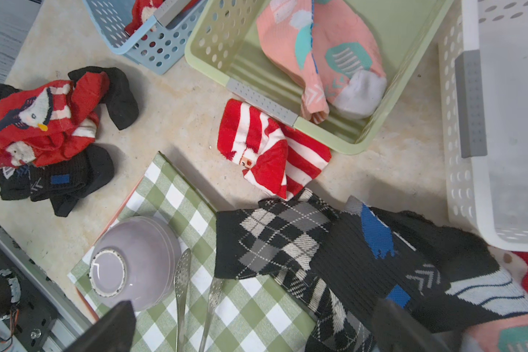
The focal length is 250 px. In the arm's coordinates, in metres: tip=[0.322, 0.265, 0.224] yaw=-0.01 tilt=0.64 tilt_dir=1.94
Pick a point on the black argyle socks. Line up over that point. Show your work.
Black argyle socks: at (274, 236)
Where the gripper would land: (300, 238)
Error right in the image ≈ -0.027 m
Error up in the image ≈ 0.001 m
Image right, in the arm's axes = (cos(yaw), sin(yaw)) = (cos(-0.01), sin(-0.01)) = (1.000, -0.010)
Image up, in the arm's axes = (-sin(yaw), cos(yaw)) = (0.010, 1.000)
Move = error right · image right + error up · image up = -0.027 · (1.000, -0.010) + 0.001 · (0.010, 1.000) = (-0.027, 0.001) m
New position = tip + move = (0.322, 0.265) + (-0.027, 0.001) = (0.295, 0.266) m
Length of the move = √((-0.027)² + 0.001²) = 0.027 m
Lined up to begin with (within 0.02 m)? 0.027 ≥ 0.02, so no
